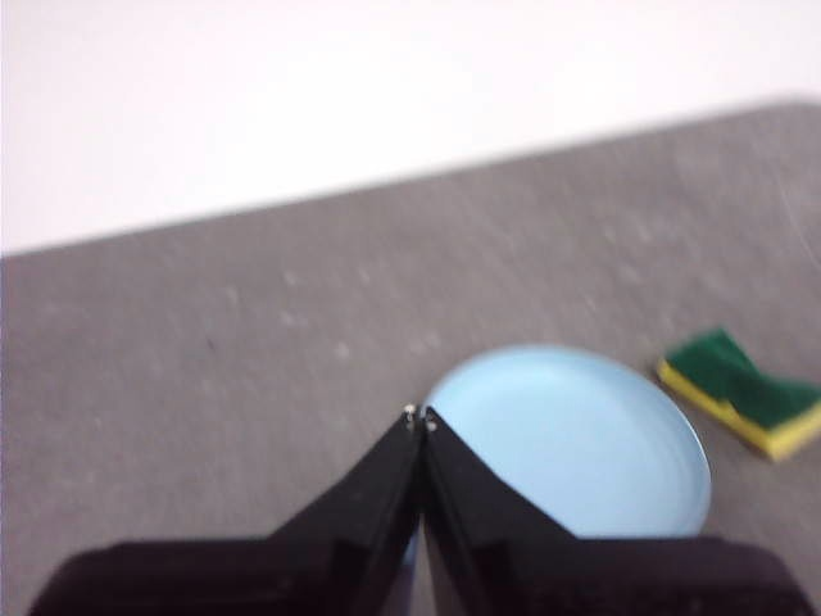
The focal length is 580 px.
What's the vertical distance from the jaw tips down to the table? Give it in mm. 256 millimetres
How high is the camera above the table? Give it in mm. 357 millimetres
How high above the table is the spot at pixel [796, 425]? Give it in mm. 29 millimetres
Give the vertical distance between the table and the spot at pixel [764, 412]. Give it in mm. 30 millimetres
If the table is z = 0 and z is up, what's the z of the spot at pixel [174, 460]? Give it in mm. 0 millimetres
